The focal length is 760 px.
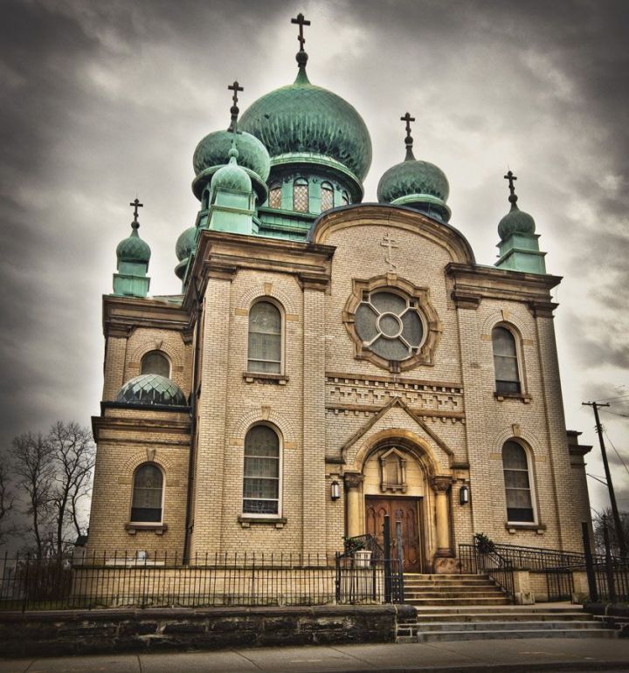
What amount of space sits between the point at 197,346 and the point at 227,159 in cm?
854

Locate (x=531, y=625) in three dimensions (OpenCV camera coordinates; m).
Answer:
(4.21, 5.61, 14.76)

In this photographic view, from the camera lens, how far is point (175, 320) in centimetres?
2656

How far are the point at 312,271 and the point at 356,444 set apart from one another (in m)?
5.06

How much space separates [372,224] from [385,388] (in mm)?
5212

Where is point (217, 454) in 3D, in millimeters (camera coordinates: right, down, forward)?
(-2432, 2972, 19172)

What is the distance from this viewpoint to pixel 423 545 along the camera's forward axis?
20.5 meters

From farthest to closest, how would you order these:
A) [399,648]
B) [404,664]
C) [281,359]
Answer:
[281,359] → [399,648] → [404,664]

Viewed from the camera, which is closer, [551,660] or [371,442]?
[551,660]

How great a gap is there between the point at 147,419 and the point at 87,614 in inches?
388

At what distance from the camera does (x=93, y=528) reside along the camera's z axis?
19.9 meters

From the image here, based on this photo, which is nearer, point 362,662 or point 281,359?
point 362,662

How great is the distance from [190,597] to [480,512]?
8477 mm

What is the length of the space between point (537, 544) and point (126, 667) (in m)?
14.0

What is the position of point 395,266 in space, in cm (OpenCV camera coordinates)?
(244, -211, 2297)

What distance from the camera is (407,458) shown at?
69.1 feet

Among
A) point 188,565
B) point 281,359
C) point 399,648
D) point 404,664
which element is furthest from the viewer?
point 281,359

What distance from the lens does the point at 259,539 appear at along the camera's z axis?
18.9 metres

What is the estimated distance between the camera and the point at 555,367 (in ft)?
76.7

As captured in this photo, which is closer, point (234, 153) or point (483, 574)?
point (483, 574)

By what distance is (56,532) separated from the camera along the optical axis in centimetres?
4366

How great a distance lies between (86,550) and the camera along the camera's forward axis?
1944 centimetres

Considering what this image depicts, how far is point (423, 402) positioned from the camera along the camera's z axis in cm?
2162
